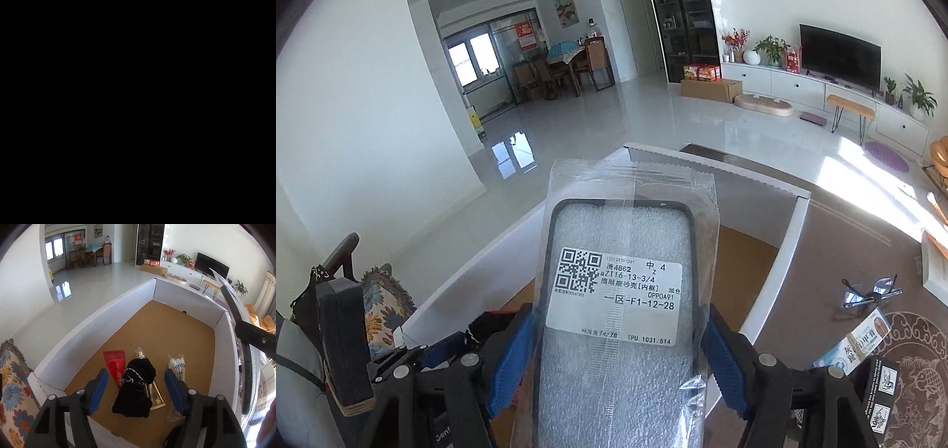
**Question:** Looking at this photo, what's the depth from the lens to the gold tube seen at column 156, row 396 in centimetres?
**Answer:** Its depth is about 19.5 cm.

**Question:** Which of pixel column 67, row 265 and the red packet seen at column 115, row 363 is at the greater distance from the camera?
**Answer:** My answer is pixel column 67, row 265.

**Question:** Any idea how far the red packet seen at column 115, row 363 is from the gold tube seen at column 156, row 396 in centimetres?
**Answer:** 11.6 cm

